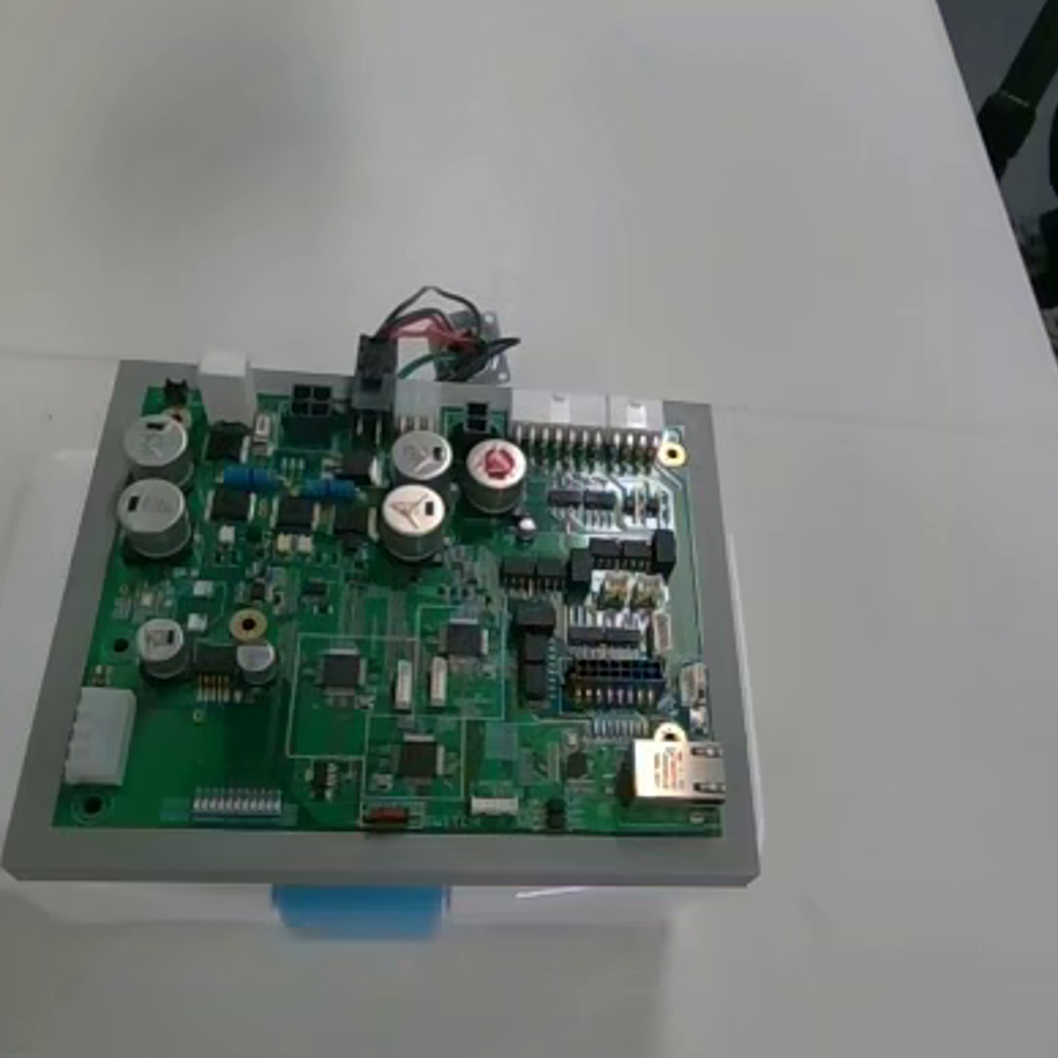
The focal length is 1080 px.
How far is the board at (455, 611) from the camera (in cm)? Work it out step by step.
Actual size ~ 17.2 cm
Opposite edges: (100, 606), (700, 616)
Apparent size = sqrt((700 - 100)**2 + (616 - 606)**2) = 600 px
Depth = focal length * actual size / apparent size = 1080 * 17.2 / 600 = 31.0 cm
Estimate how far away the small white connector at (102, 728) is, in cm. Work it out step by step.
Actual size ~ 2.5 cm
Opposite edges: (92, 782), (110, 689)
Apparent size = sqrt((110 - 92)**2 + (782 - 689)**2) = 95 px
Depth = focal length * actual size / apparent size = 1080 * 2.5 / 95 = 28.4 cm
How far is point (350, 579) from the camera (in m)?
0.315
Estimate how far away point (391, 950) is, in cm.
40.6
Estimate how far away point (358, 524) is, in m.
0.321
